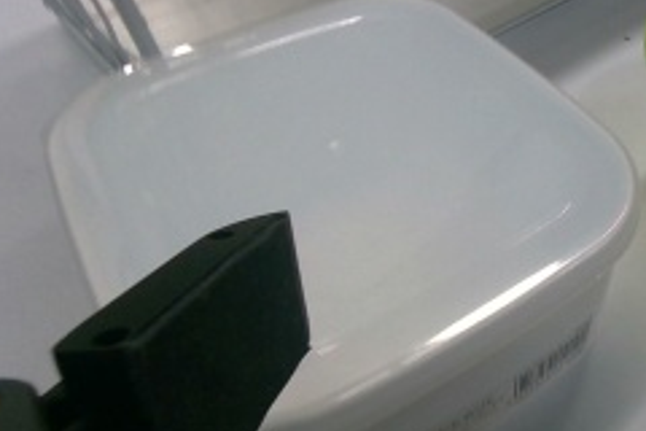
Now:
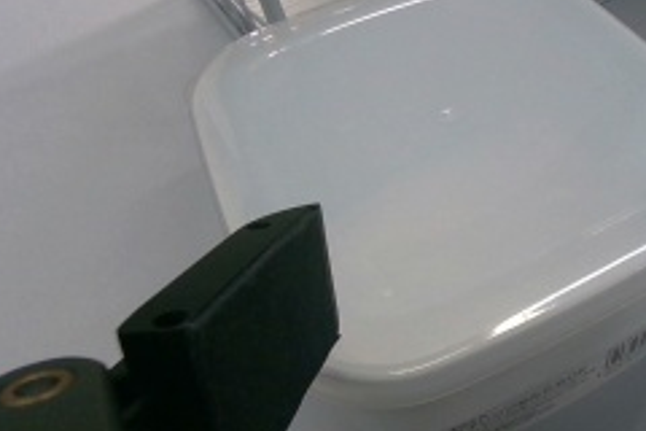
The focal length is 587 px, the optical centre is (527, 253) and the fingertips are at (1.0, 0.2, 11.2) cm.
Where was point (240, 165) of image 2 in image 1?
[110, 214]
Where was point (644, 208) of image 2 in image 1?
[540, 230]
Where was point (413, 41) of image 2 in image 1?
[297, 75]
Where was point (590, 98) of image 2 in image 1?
[483, 126]
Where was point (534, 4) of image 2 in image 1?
[423, 35]
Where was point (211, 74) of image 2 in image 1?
[73, 117]
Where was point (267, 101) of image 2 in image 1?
[137, 142]
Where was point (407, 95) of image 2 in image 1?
[293, 130]
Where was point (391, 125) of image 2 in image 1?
[277, 161]
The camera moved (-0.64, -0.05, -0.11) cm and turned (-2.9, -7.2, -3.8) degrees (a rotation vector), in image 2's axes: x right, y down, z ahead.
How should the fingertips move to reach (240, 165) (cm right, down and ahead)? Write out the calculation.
In image 1: (110, 214)
Lens distortion: small, but the shift is too small to rely on once the turn is undone
Depth ≈ 14.0 cm
Right of the camera = (x - centre x) · depth / focal length = (240 - 527) · 14.0 / 587 = -6.8 cm
Down from the camera = (y - centre y) · depth / focal length = (165 - 253) · 14.0 / 587 = -2.1 cm
Offset = (right, down, depth) - fingertips = (-6.8, -2.1, 14.0) - (1.0, 0.2, 11.2) = (-7.8, -2.3, 2.8) cm
Between the fingers? no
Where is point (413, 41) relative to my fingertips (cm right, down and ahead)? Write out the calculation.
In image 1: (297, 75)
Lens distortion: small
Without the rotation = (297, 75) rotated by (2.9, 7.2, 3.8) degrees = (388, 37)
Shift in x = 388 - 413 = -25 px
Pixels from centre = 388 - 527 = -139 px
Depth = (focal length · move right - pixels from centre · move ahead) / shift = (587 · (-0.64) - (-139) · (-0.11)) / (-25) = (-375.68 - 15.29) / (-25) = -390.97 / (-25) = 15.6 cm
Right of the camera = (x - centre x) · depth / focal length = (413 - 527) · 15.6 / 587 = -3.0 cm
Down from the camera = (y - centre y) · depth / focal length = (41 - 253) · 15.6 / 587 = -5.6 cm
Offset = (right, down, depth) - fingertips = (-3.0, -5.6, 15.6) - (1.0, 0.2, 11.2) = (-4.0, -5.8, 4.4) cm
Between the fingers? no
